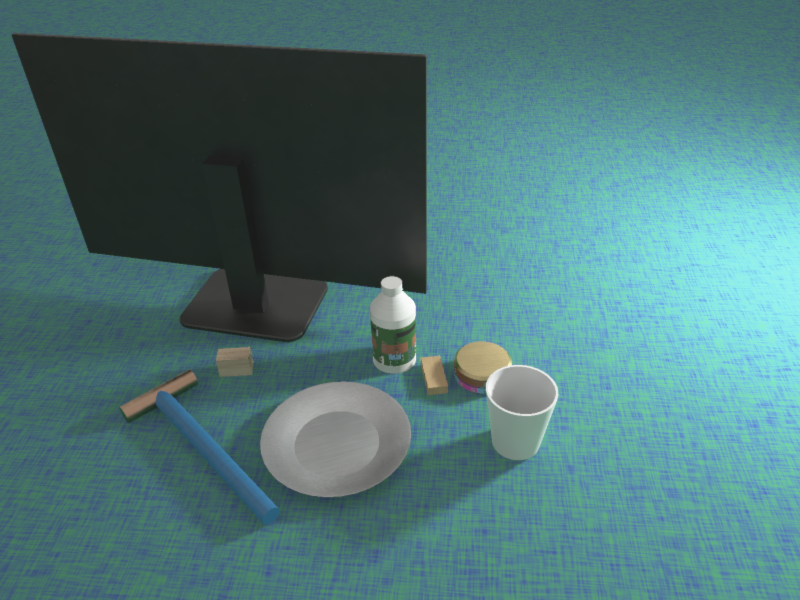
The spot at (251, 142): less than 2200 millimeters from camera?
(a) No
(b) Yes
b
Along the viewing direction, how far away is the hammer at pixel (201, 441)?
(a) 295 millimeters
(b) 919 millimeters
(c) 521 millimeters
b
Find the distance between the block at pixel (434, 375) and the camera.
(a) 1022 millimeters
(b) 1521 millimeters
a
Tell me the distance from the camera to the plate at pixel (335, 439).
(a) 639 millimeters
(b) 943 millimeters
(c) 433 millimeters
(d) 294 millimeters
b
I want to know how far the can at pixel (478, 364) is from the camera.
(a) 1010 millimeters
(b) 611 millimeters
a
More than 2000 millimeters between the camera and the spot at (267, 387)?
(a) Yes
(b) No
b
